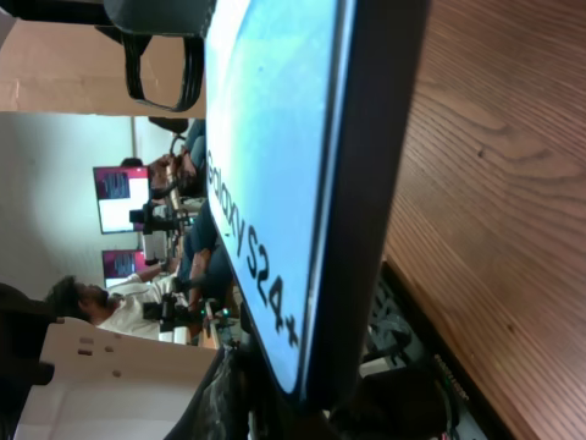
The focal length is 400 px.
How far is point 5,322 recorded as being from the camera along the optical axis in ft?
0.721

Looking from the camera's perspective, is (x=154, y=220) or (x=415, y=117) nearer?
(x=415, y=117)

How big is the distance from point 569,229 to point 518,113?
9.6cm

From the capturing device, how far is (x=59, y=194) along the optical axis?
349.4 centimetres

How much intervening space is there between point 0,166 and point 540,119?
4179mm

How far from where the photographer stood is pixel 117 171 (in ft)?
10.488

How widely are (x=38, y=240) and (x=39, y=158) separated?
760mm

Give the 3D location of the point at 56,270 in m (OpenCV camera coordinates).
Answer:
(-2.238, 0.480, 3.587)

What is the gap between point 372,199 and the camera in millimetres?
63

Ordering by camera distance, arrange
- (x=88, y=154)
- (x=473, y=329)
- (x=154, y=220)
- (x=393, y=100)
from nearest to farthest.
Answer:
(x=393, y=100) < (x=473, y=329) < (x=154, y=220) < (x=88, y=154)

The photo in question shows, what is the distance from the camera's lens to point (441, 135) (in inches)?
15.54

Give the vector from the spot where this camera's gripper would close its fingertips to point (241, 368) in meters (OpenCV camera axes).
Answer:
(-0.004, -0.005, -0.016)

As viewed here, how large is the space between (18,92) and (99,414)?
63.2 centimetres

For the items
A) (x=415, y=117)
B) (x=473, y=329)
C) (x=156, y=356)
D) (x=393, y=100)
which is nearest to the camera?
(x=393, y=100)

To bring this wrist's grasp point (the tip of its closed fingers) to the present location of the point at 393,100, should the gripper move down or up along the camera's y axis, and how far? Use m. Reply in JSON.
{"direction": "up", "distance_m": 0.052}

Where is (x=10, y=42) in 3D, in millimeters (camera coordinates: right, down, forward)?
(-451, -284, 595)

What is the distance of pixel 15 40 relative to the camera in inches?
23.46

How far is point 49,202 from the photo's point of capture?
137.45 inches

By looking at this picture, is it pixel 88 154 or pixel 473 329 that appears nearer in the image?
pixel 473 329

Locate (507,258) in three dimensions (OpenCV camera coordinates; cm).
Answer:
(17.5, 3.1, 33.5)

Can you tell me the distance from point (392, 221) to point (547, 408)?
0.753 ft

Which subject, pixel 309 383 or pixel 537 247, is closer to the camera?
pixel 309 383

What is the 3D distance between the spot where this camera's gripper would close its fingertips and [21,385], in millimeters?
185

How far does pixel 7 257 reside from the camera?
11.514 ft

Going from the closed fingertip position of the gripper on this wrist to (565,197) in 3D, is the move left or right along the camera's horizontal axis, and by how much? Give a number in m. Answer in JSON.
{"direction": "right", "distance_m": 0.197}

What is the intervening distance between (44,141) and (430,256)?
390.4cm

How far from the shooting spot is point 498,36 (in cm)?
32.8
